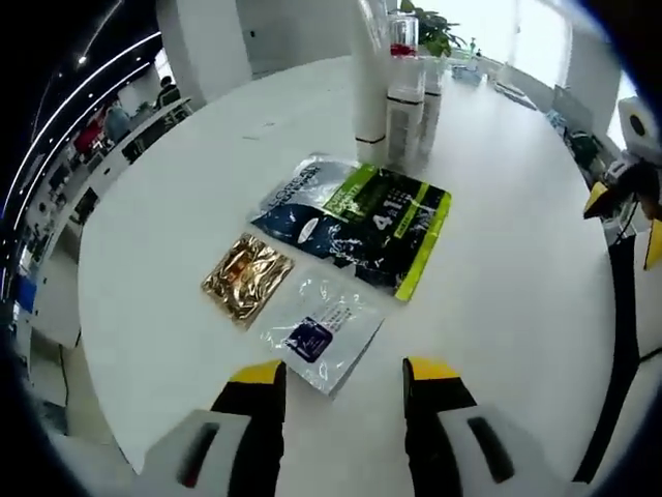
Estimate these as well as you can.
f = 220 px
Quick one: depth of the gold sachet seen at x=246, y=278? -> 15.9 centimeters from the camera.
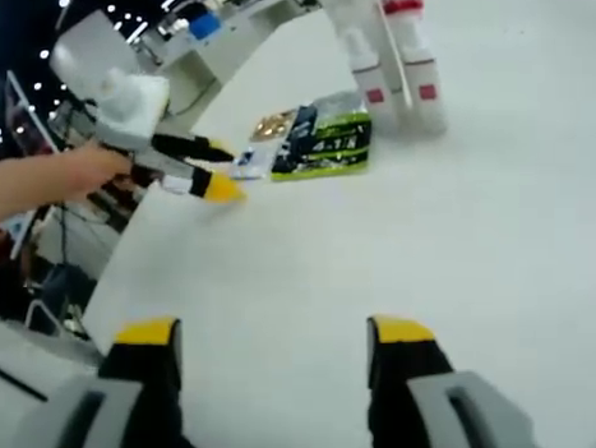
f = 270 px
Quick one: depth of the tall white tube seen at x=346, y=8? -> 17.5 centimeters from the camera.
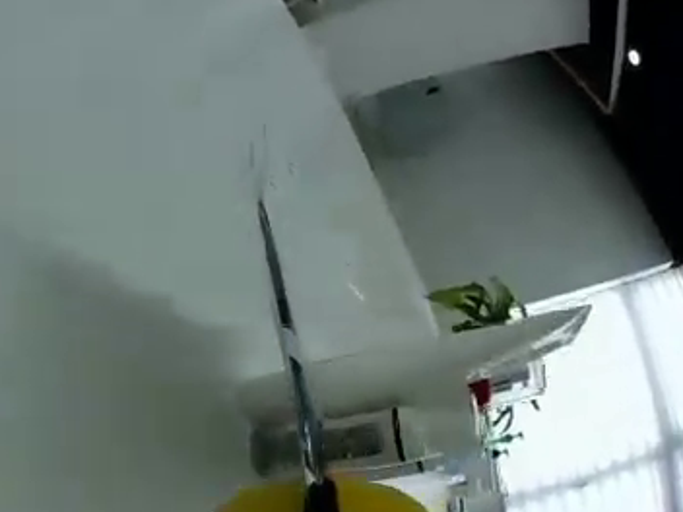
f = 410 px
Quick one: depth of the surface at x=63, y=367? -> 11.4 centimeters from the camera.
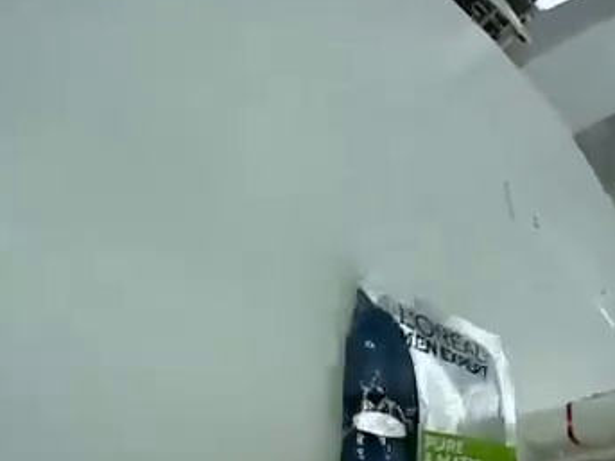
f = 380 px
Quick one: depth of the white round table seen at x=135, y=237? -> 12.6 centimeters from the camera.
